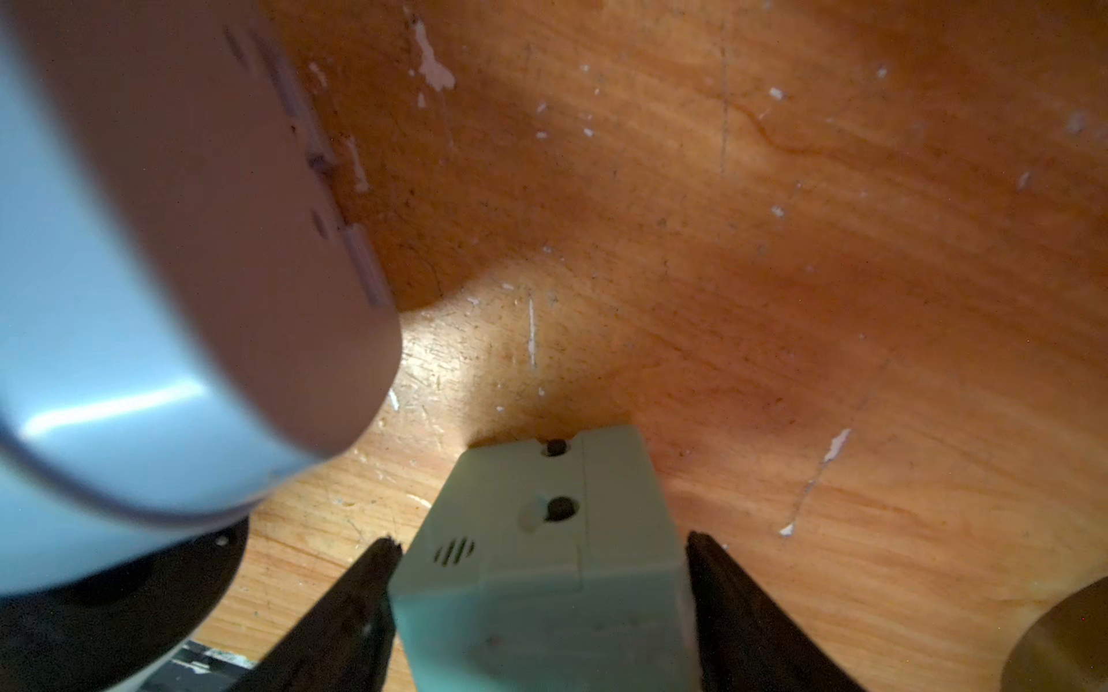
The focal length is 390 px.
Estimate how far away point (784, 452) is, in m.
0.13
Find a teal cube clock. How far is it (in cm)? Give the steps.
Location: (540, 594)
Endpoints: (390, 599), (684, 553)
Size in the image = √((684 - 390)² + (599 - 553)²) = 298 px
Physical size ≈ 5.7 cm
Distance from the camera = focal length × physical size / size in the image = 390 × 5.7 / 298 = 7.5 cm
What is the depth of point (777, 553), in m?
0.14
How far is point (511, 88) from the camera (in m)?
0.10
